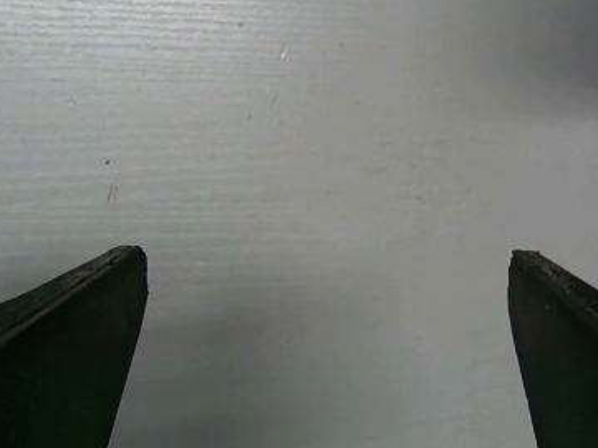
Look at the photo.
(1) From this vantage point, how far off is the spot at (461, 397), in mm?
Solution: About 302mm
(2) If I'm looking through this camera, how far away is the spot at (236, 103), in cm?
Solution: About 24.7cm
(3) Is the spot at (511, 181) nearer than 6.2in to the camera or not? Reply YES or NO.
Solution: NO
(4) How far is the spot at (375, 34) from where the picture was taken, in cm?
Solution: About 26.0cm
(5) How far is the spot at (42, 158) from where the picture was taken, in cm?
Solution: About 22.9cm
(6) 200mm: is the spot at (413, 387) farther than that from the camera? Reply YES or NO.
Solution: YES
